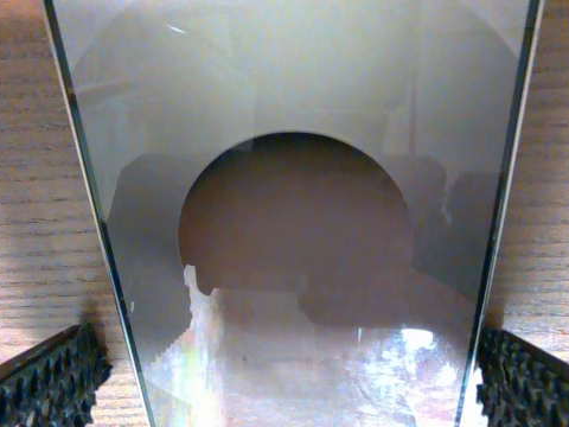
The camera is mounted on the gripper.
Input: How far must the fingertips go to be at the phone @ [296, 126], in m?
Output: 0.055m
